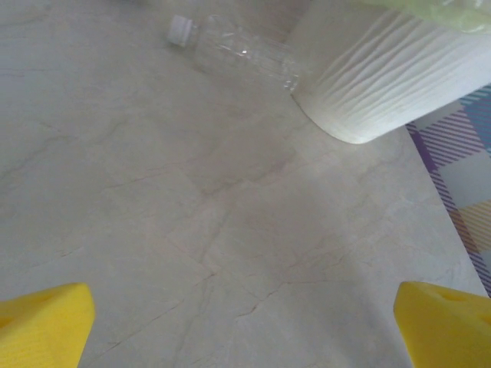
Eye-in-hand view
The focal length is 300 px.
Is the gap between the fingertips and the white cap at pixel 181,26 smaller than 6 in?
No
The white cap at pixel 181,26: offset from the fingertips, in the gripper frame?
Left: 2.6 in, up: 3.3 in, forward: 12.2 in
